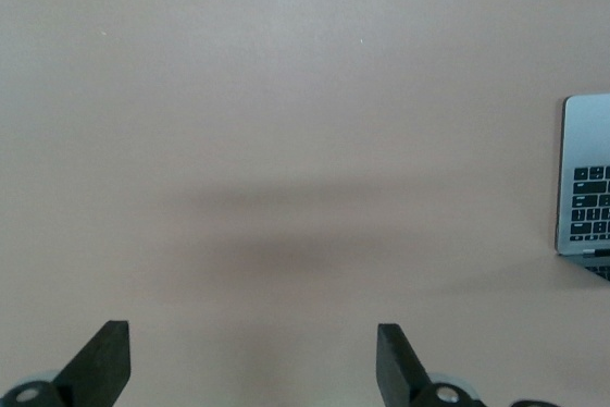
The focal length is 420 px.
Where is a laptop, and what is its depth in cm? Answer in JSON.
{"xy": [590, 217], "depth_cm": 54.9}
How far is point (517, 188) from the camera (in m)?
0.551
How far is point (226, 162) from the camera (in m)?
0.564
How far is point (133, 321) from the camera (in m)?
0.619
